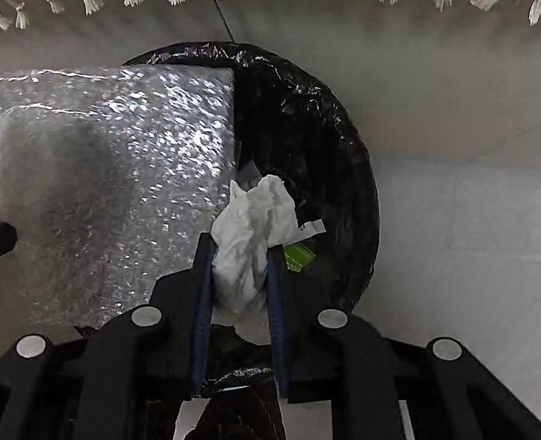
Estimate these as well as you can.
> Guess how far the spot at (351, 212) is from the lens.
approximately 0.276 m
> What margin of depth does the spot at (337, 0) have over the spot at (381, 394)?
approximately 0.150 m
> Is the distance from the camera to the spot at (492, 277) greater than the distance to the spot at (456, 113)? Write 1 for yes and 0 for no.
1
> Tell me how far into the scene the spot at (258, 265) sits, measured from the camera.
approximately 0.109 m
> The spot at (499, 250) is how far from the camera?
approximately 0.831 m
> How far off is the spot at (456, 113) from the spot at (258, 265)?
approximately 0.401 m
